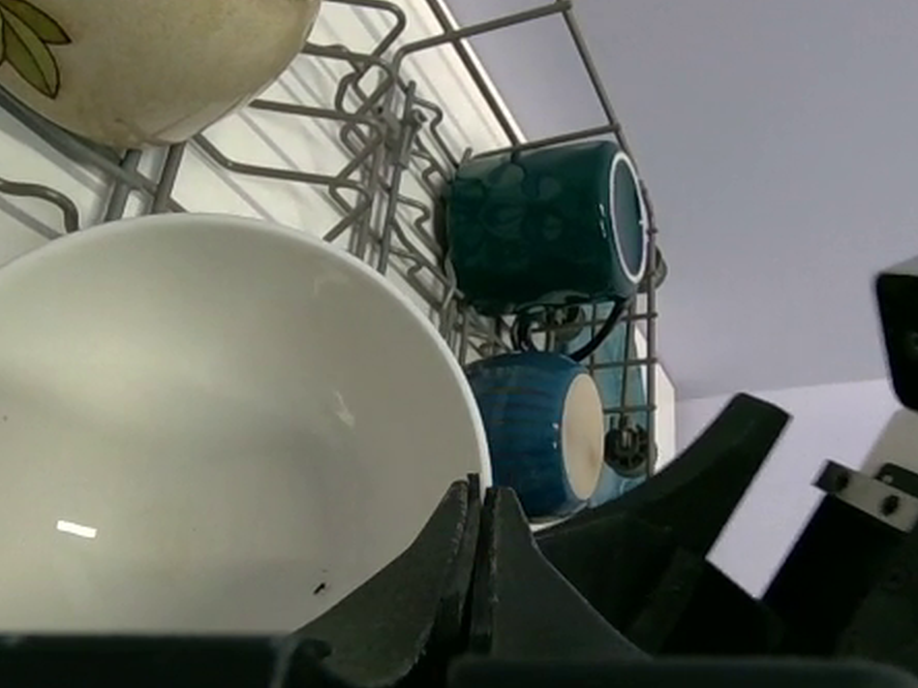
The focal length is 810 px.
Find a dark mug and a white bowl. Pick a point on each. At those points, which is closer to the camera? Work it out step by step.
Dark mug: at (551, 222), depth ≈ 40.4 cm
White bowl: at (182, 424), depth ≈ 19.5 cm
Depths: 19.5 < 40.4
Answer: white bowl
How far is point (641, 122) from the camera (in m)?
0.557
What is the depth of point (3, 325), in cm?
15.4
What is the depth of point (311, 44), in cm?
32.6
